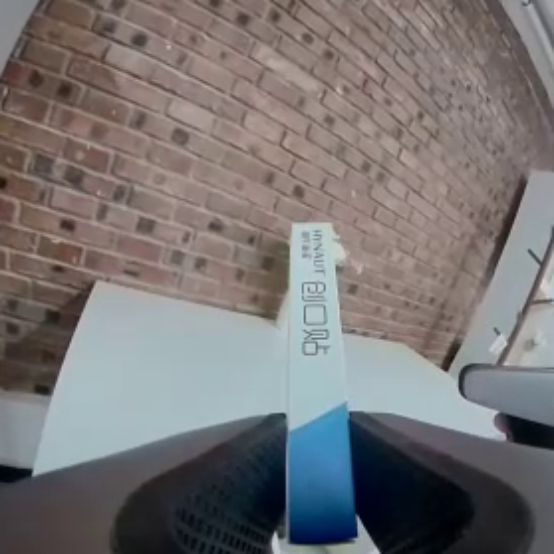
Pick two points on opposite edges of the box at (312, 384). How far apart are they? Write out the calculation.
True size ≈ 2.1 cm
Edges: (286, 384), (346, 384)
Size in the image = 346 - 286 = 60 px
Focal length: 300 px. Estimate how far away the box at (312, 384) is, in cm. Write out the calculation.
Depth = focal length * true size / size in the image = 300 * 2.1 / 60 = 10.5 cm
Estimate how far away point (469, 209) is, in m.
1.380
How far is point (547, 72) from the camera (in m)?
1.414
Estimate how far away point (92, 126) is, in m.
0.551
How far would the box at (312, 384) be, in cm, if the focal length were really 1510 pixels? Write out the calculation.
Depth = focal length * true size / size in the image = 1510 * 2.1 / 60 = 52.9 cm
